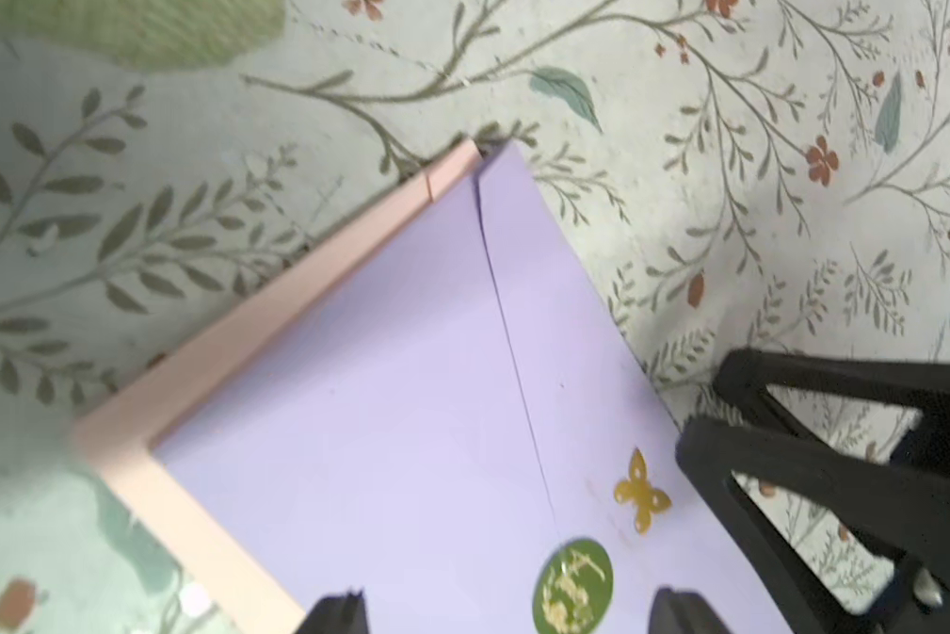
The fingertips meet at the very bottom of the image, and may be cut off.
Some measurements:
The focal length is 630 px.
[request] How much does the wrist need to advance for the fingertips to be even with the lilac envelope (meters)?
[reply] 0.057
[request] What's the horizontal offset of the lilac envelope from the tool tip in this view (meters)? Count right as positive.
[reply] -0.025
